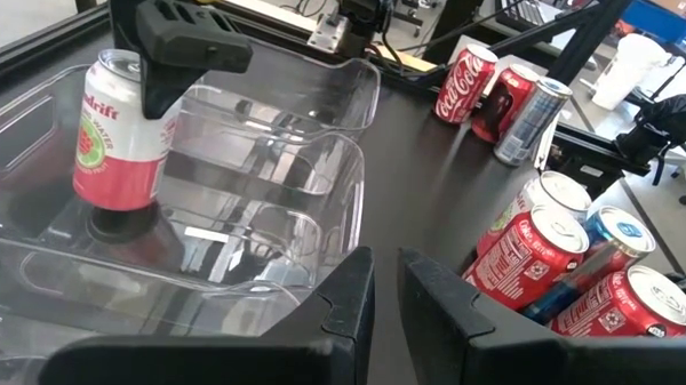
[request] From the camera, how far is the spot at column 619, row 78?
[a] 892.7 centimeters
[b] 550.6 centimeters
[c] 339.7 centimeters
[d] 209.5 centimeters
[reply] c
[request] The spot at column 46, row 321 vs the spot at column 622, row 195: is the first one nearer the camera?
[a] No
[b] Yes
[reply] b
[request] Say which is nearer to the lens: the spot at column 479, row 79 or the spot at column 144, row 7.
[a] the spot at column 144, row 7
[b] the spot at column 479, row 79
[reply] a
[request] Check whether the spot at column 477, row 137 lies at a greater depth than the spot at column 599, row 314.
[a] No
[b] Yes
[reply] b
[request] Using depth, how far is the spot at column 619, row 78 from the spot at column 144, row 7?
[a] 182.2 centimeters
[b] 279.8 centimeters
[c] 429.6 centimeters
[reply] c
